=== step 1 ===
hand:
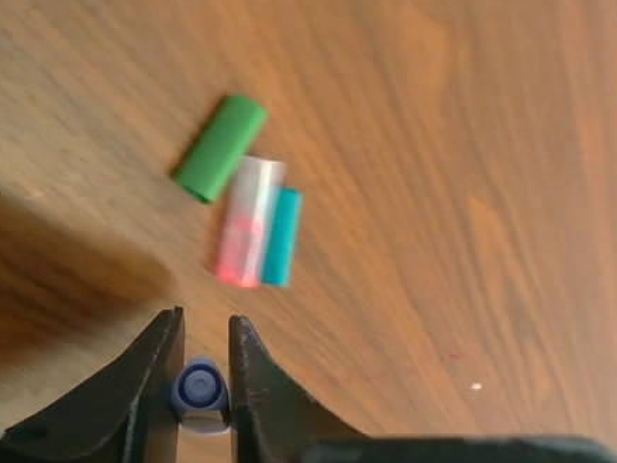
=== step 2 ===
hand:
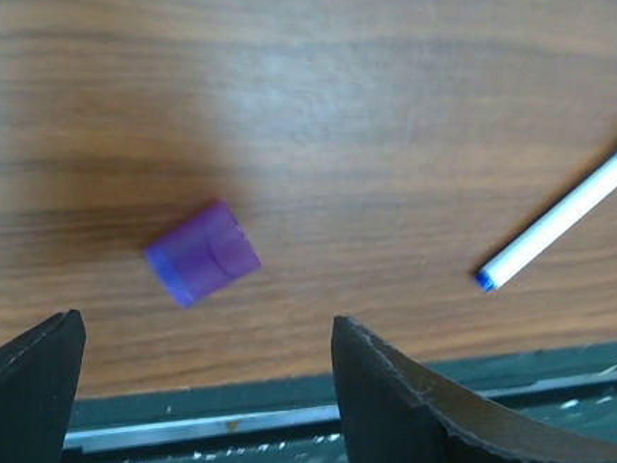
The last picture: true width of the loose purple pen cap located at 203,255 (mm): 31
